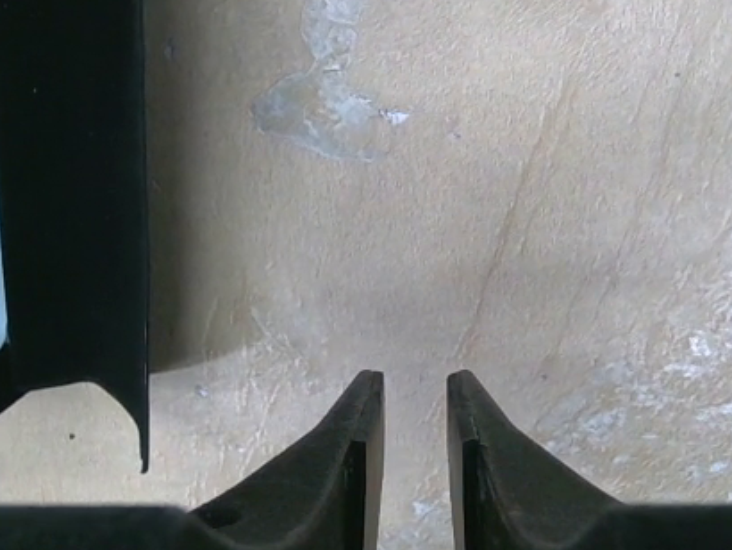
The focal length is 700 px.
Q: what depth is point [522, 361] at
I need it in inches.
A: around 7.1 inches
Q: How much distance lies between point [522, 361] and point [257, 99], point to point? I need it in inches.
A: around 3.7 inches
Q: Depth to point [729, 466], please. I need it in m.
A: around 0.176 metres
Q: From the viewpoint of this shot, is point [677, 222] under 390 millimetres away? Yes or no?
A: yes
